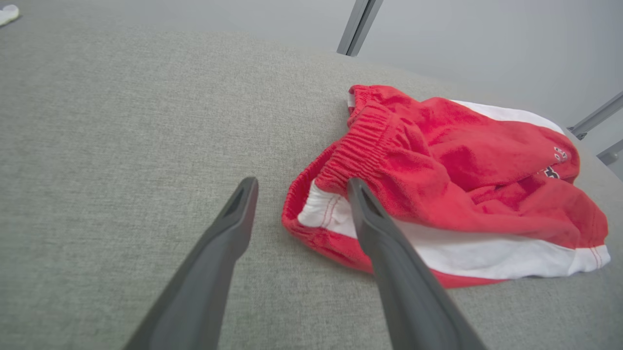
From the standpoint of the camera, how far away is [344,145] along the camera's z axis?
0.117 metres

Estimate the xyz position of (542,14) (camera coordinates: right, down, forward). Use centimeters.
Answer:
(61.5, -40.6, 58.9)

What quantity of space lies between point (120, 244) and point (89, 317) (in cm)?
3.5

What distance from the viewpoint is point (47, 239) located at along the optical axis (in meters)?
0.114

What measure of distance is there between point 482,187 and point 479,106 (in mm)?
124

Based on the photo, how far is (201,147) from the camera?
171 millimetres

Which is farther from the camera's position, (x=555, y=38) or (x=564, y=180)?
(x=555, y=38)

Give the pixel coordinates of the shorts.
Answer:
(467,185)

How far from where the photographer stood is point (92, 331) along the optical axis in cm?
10.0

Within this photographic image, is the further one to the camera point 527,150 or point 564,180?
point 564,180

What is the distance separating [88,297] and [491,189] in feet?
0.868

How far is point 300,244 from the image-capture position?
14.8cm

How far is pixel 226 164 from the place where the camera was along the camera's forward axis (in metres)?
0.168

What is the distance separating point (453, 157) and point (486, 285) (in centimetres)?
9.9

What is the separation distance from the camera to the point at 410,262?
0.215ft

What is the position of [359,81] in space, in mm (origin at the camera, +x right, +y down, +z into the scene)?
(62, -110, 303)

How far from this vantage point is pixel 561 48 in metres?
0.667

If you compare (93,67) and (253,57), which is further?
(253,57)
